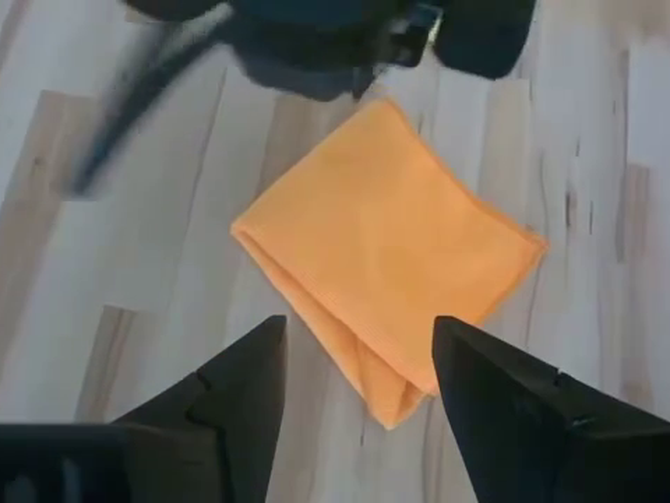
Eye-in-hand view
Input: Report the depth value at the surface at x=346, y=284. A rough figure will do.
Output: Around 338 mm
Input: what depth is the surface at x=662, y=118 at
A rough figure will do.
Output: Around 417 mm
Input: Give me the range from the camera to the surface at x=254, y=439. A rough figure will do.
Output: Around 74 mm
